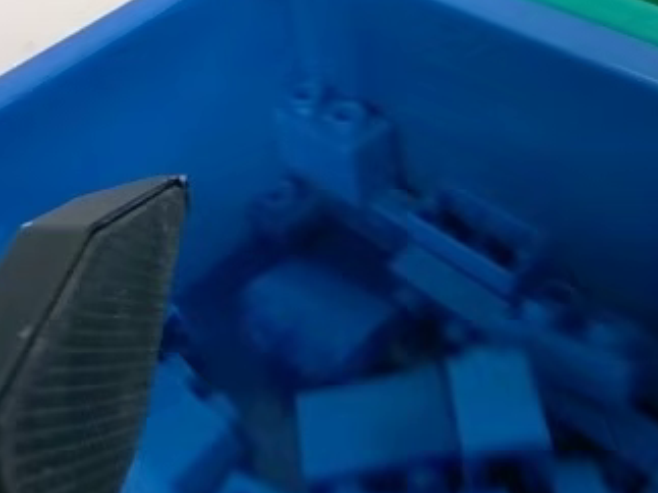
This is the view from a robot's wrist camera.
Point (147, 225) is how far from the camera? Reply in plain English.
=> Point (147, 225) sits about 9cm away.
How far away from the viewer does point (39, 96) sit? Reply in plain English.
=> It's 17cm away.
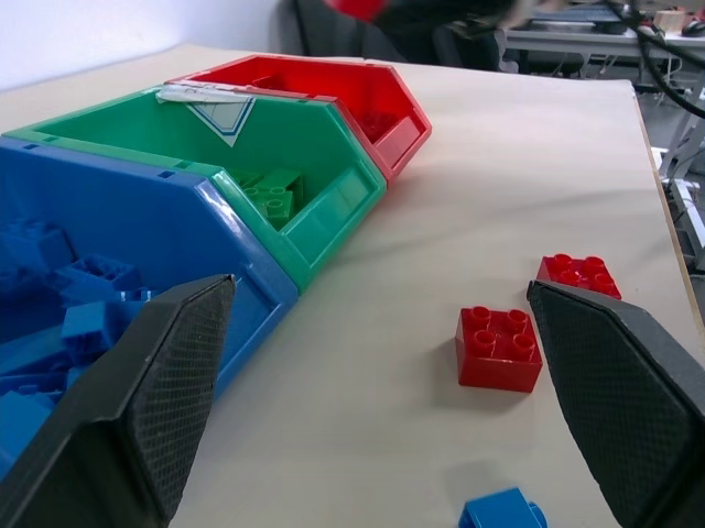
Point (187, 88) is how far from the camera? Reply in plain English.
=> Point (187, 88) sits about 31cm away.
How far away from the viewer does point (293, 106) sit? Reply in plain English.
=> It's 28cm away.
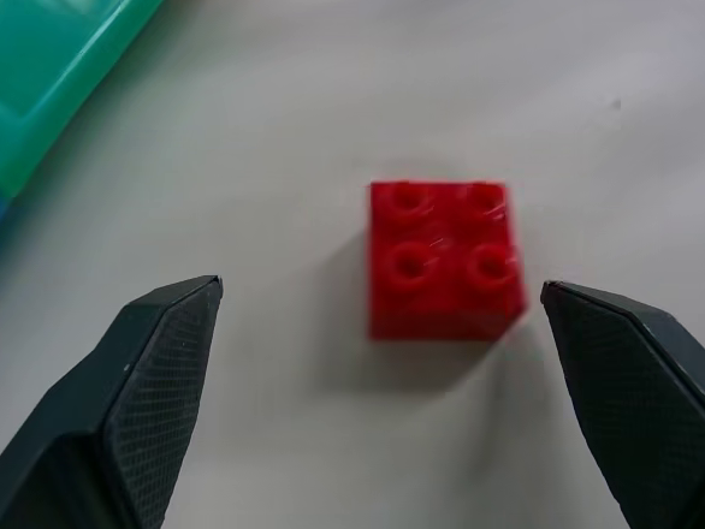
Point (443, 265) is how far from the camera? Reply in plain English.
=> Point (443, 265) sits about 10cm away.
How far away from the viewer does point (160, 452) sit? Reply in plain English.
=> It's 7cm away.
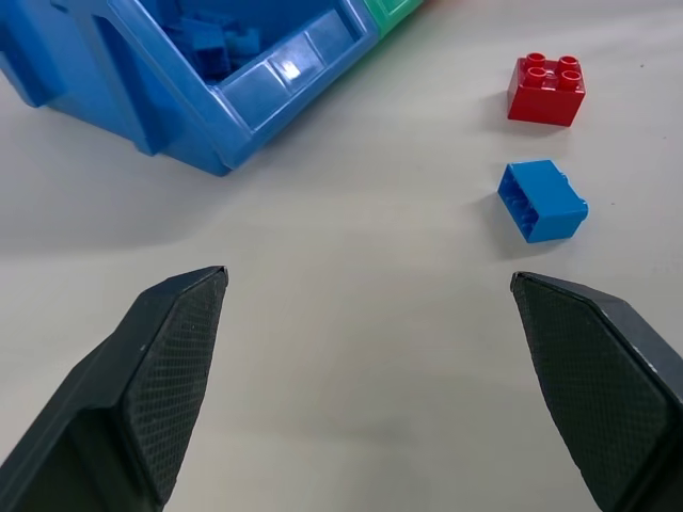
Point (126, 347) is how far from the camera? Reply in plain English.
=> Point (126, 347) sits about 6cm away.
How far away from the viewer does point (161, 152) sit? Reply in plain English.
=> It's 21cm away.
